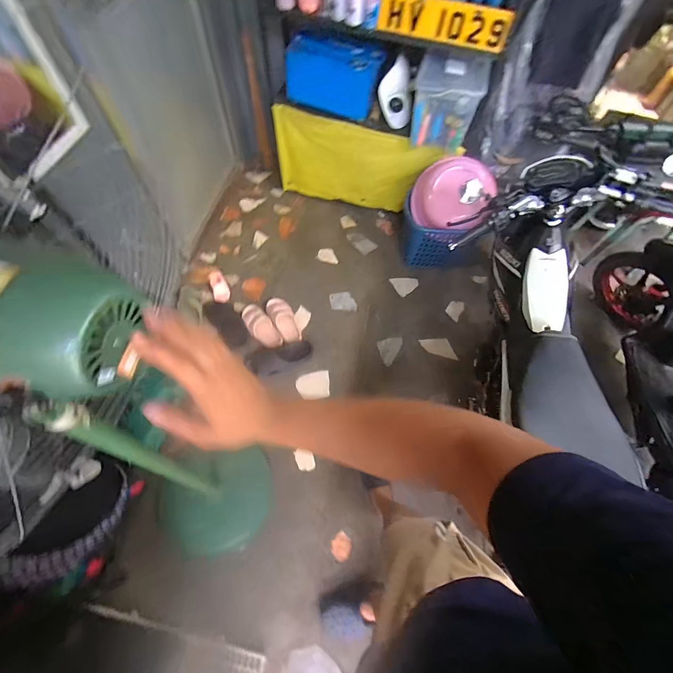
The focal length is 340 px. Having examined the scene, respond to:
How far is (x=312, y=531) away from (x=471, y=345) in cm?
106.3

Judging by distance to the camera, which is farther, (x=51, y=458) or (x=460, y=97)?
(x=460, y=97)

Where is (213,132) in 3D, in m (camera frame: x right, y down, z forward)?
(-0.638, -1.057, 1.764)

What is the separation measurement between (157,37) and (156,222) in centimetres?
65.9

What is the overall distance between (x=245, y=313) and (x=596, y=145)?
6.020 ft

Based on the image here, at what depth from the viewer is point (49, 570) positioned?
787 mm

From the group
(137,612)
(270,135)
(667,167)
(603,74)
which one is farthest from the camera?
(270,135)

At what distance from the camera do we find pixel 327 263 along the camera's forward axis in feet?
6.357

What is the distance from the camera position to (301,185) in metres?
2.047

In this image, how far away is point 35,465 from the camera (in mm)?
755

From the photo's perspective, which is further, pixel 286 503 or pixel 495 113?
pixel 495 113

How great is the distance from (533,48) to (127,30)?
154.8cm

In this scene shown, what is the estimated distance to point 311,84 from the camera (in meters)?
1.671

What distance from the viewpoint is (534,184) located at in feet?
3.721

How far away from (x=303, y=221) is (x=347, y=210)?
0.282 m

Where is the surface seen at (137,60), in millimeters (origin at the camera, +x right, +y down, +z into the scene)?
(-700, -971, 1196)

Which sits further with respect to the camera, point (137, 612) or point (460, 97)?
point (460, 97)

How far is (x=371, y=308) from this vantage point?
174.2 centimetres

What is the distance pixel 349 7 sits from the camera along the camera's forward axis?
1.345 m

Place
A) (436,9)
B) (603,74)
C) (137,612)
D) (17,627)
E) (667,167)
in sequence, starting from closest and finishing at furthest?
(17,627) → (667,167) → (137,612) → (436,9) → (603,74)

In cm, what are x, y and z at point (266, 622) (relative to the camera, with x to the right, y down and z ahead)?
(-24.0, 97.5, 116.0)

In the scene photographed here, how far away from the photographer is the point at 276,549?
4.055 ft

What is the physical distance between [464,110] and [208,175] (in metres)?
1.286
